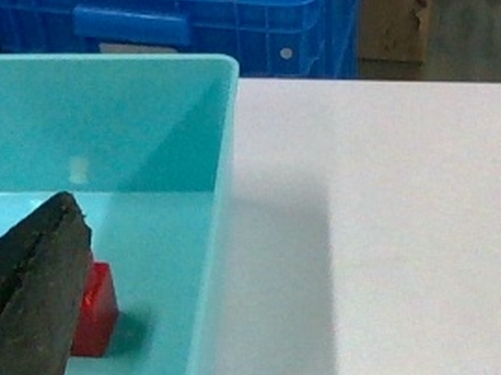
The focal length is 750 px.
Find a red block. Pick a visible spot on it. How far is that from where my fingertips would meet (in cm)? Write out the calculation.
Where the fingertips would meet: at (381, 254), depth ≈ 10.1 cm
Red block: at (97, 310), depth ≈ 36.1 cm
Ahead = object depth − fingertip depth = 36.1 − 10.1 = 26.0 cm
Right of the fingertips ≈ -11.4 cm
Down from the fingertips ≈ 8.6 cm
Distance = √(ahead² + right² + down²) = √(26.0² + (-11.4)² + 8.6²) = 29.7 cm
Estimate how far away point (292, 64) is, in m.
0.656
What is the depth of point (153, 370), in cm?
36.8
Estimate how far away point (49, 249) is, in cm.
8.8
